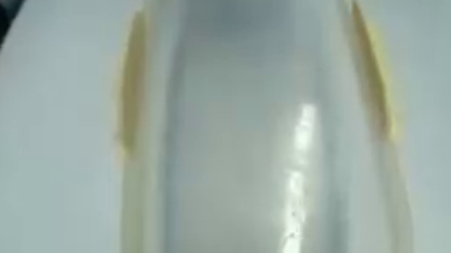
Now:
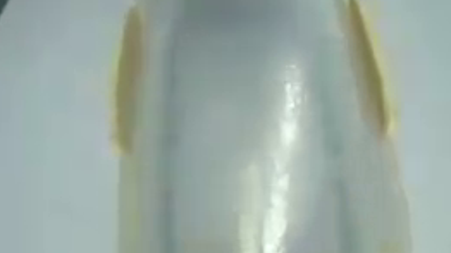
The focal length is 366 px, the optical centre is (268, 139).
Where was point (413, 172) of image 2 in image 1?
out of view
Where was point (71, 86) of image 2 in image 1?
out of view
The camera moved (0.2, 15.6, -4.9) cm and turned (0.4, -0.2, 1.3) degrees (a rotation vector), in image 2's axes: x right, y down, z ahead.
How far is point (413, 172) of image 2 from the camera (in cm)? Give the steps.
Same point in image 1: out of view, so can't triangulate
Estimated depth ≈ 22.2 cm
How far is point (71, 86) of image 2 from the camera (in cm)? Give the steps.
Same point in image 1: out of view, so can't triangulate
Estimated depth ≈ 23.0 cm
